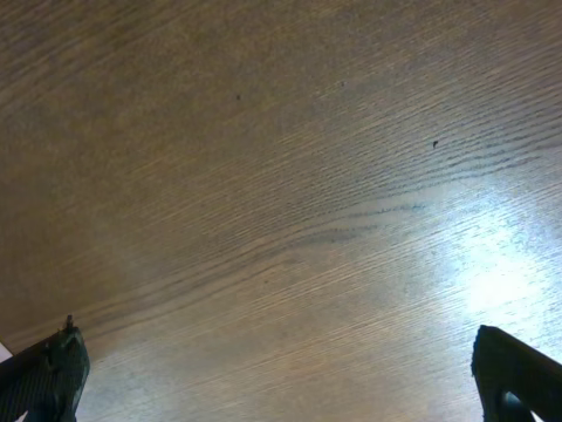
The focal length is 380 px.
### Pick the nearer of pixel x=504, y=258 and pixel x=386, y=45.
Pixel x=386, y=45 is in front.

### Pixel x=297, y=348 — depth? Report lengths in millimeters.
It's 301 mm away.

### depth from camera for pixel x=252, y=226
Report lengths in millimeters.
Around 262 mm.

